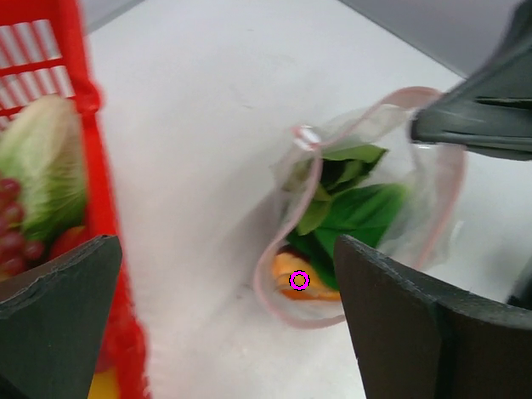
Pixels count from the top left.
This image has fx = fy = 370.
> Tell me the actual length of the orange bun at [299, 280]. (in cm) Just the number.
5.2
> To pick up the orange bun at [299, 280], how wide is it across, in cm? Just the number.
3.4
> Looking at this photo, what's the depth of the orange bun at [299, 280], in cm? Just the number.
31.7
